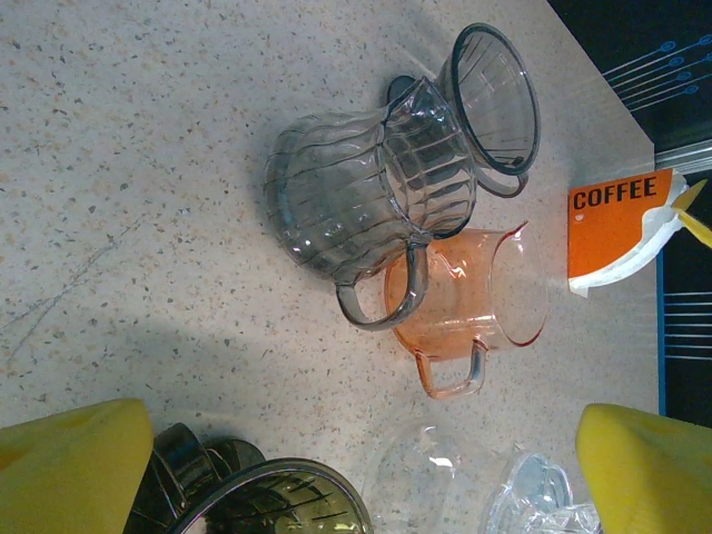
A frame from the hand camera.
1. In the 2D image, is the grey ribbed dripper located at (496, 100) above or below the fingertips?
Above
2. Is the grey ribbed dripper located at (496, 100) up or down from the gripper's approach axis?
Up
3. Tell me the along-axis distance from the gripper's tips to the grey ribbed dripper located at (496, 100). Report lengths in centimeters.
About 29.2 centimeters
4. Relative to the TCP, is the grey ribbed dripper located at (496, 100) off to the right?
Yes
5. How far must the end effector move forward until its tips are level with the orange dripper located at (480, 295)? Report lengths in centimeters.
About 15.9 centimeters
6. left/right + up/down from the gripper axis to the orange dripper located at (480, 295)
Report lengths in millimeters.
71 millimeters to the right and 62 millimeters down
